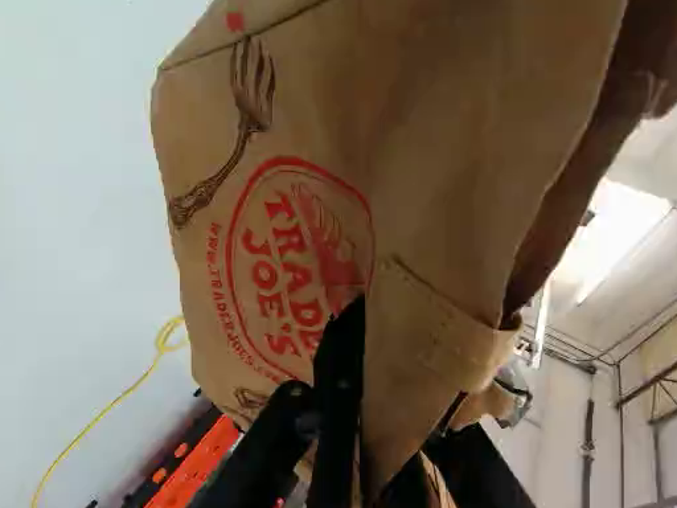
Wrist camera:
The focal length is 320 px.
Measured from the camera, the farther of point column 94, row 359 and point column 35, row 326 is point column 94, row 359.
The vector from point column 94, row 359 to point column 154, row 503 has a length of 79 cm.
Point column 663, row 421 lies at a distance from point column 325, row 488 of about 666 cm.
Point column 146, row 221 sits 94 cm from the camera.
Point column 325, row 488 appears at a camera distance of 9 cm.
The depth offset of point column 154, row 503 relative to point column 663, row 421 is -276 cm.
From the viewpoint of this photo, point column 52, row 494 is 103 cm away.
